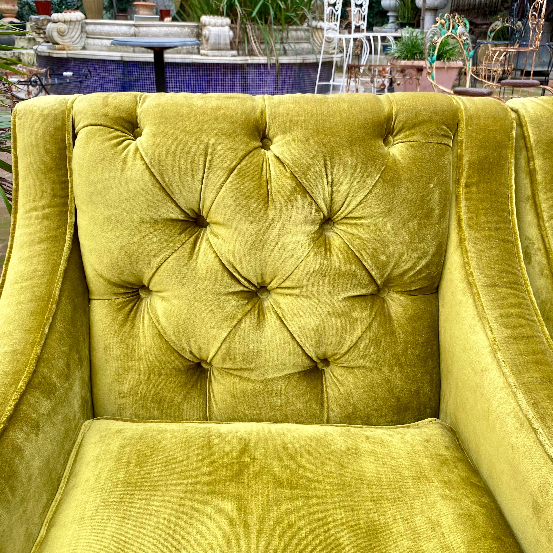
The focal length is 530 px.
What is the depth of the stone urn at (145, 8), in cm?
587.1
